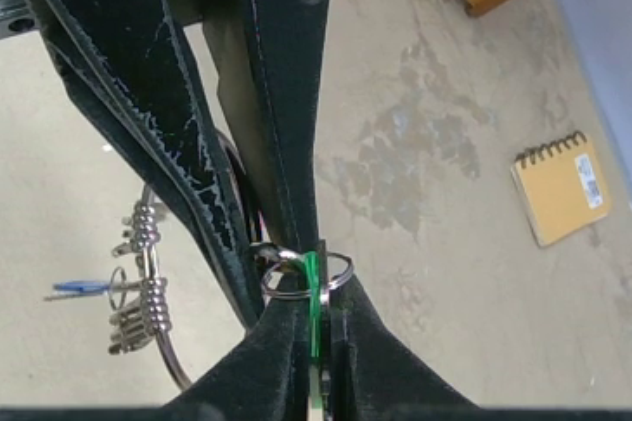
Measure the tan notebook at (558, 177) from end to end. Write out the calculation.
True span ≈ 8.3 cm
Endpoints: (547, 144), (577, 229)
Span in the image = √((577 - 547)² + (229 - 144)²) = 90 px
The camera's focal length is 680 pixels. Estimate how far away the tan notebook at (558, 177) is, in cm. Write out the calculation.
Depth = focal length × true span / span in the image = 680 × 8.3 / 90 = 62.7 cm
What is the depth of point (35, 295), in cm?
40.9
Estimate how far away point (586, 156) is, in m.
0.647
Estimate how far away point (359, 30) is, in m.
0.556
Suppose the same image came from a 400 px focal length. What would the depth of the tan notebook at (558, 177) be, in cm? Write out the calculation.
Depth = focal length × true span / span in the image = 400 × 8.3 / 90 = 36.9 cm
